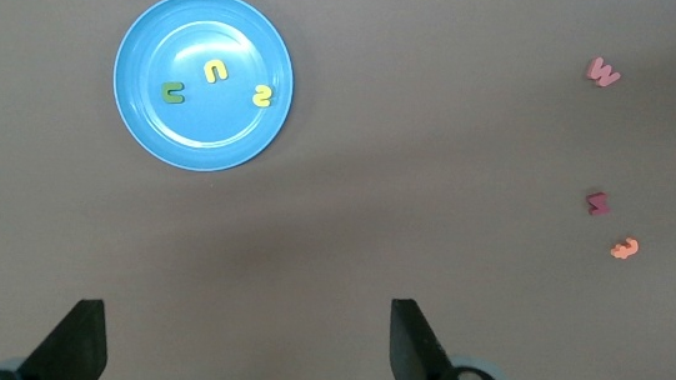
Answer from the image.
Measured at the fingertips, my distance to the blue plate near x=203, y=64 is 16.2 inches.
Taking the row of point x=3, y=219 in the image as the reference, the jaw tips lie below it.
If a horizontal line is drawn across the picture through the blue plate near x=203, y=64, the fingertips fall below it.
